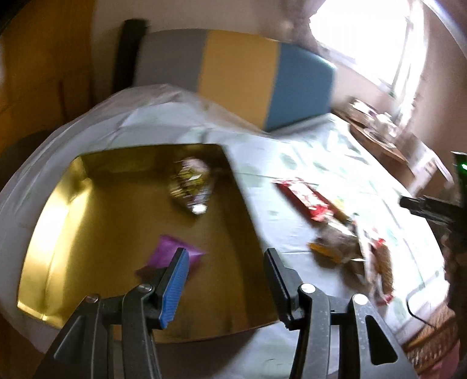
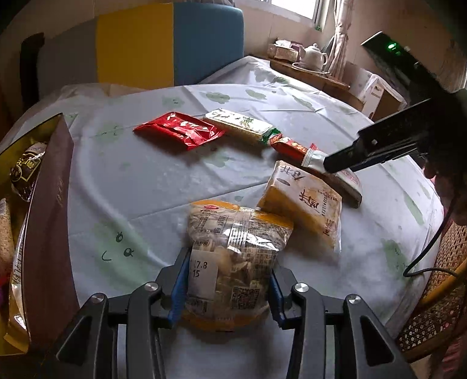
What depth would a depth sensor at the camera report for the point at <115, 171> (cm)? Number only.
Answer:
16.9
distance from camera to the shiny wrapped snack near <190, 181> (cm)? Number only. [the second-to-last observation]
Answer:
25.2
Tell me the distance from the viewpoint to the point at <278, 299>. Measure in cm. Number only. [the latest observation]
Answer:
7.1
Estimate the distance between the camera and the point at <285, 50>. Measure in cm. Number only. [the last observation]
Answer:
89.7
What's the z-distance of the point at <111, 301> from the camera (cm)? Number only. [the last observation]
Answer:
6.0
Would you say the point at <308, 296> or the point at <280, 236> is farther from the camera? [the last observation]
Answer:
point at <280, 236>
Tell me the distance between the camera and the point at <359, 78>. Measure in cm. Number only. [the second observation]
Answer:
111.7
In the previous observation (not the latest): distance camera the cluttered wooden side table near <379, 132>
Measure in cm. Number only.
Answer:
91.8
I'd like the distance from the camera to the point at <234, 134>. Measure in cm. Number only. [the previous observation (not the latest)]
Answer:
46.6
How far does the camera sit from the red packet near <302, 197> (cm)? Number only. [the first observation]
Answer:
32.2
